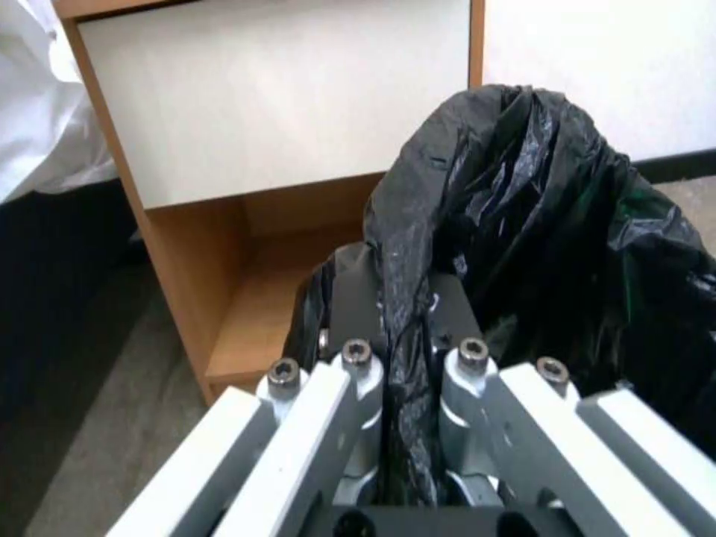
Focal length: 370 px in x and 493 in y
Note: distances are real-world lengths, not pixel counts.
Input: Distance between the spot at pixel (x=19, y=124) and the spot at pixel (x=169, y=224) please
Output: 0.186 m.
Input: Distance between the spot at pixel (x=224, y=352) and the spot at pixel (x=239, y=201) please
Output: 0.248 m.
Input: Distance between the spot at pixel (x=115, y=418) and the spot at pixel (x=356, y=128) please
Output: 0.529 m.
Input: What distance is the spot at pixel (x=224, y=352) from the camera at?
Output: 0.552 m.
